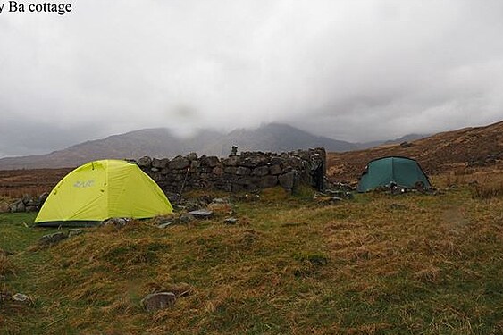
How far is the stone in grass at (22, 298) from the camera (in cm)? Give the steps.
Edges: (12, 296), (30, 299)
Real size ≈ 26.8 cm
Size in the image = √((30 - 12)² + (299 - 296)²) = 18 px
Focal length ≈ 350 px
Distance = focal length · real size / size in the image = 350 · 26.8 / 18 = 521.1 cm
